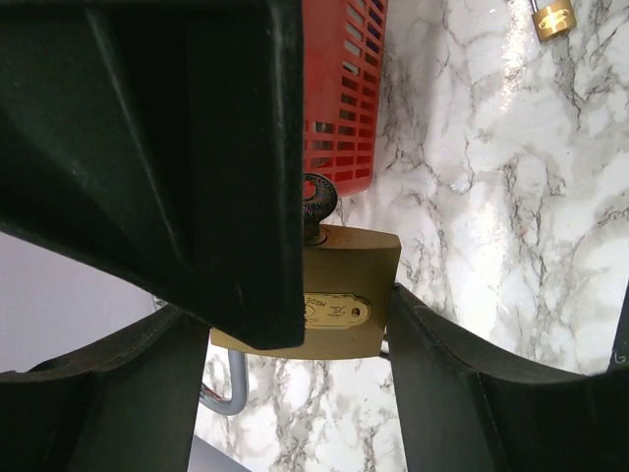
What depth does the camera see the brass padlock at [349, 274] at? The distance from the camera to the brass padlock at [349, 274] is 12.9 cm.
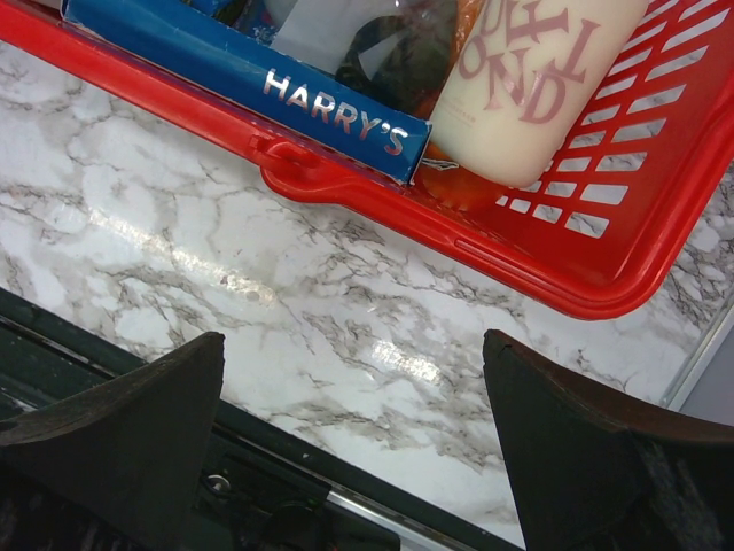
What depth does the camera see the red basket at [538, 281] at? The distance from the camera to the red basket at [538, 281] is 16.8 cm.
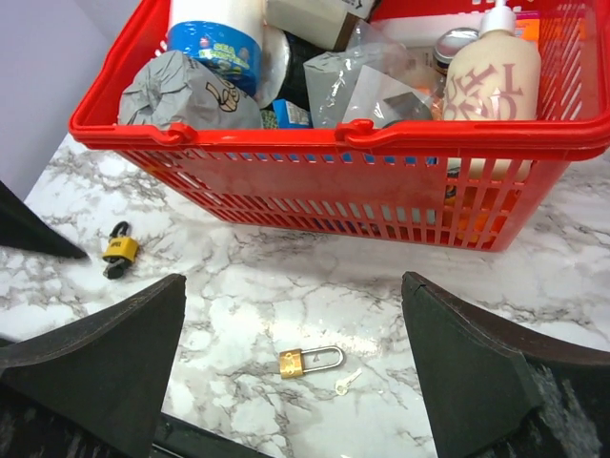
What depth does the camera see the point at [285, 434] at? The distance from the camera to the point at [285, 434] is 40.0 cm.
